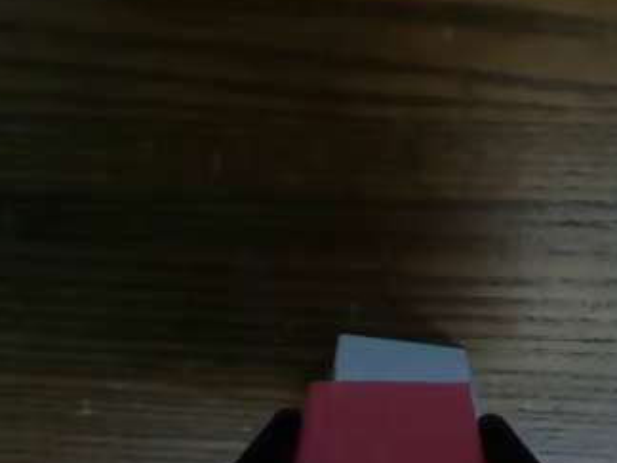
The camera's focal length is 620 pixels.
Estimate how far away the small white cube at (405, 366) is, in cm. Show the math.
Real size ≈ 2.7 cm
Edges: (338, 350), (471, 382)
Size in the image = √((471 − 338)² + (382 − 350)²) = 137 px
Distance = focal length × real size ÷ size in the image = 620 × 2.7 ÷ 137 = 12.2 cm
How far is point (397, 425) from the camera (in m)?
0.083
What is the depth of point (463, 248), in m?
0.122
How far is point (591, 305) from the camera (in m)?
0.124
